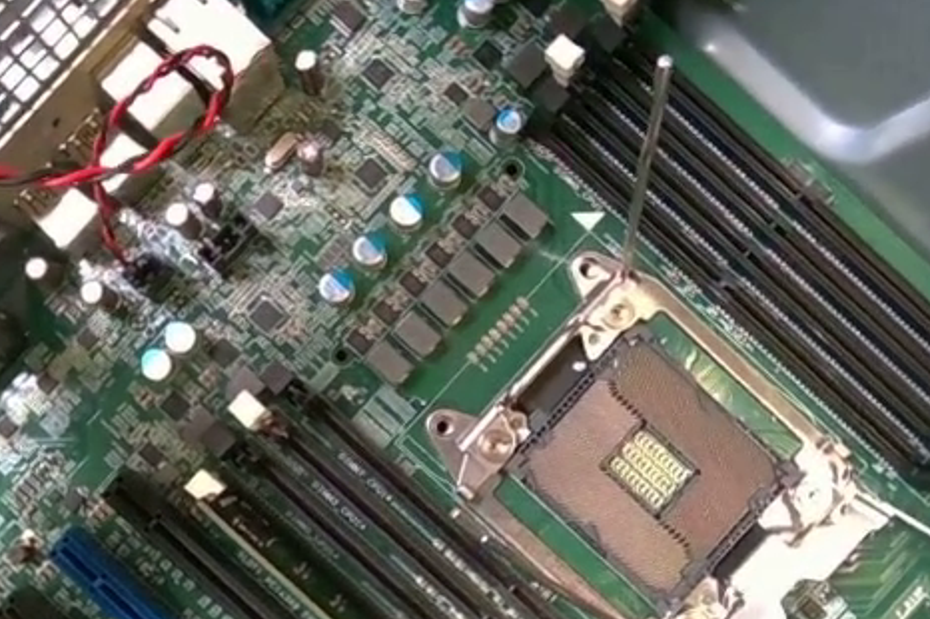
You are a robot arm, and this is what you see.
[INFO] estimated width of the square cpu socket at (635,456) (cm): 6
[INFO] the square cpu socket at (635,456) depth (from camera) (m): 0.21
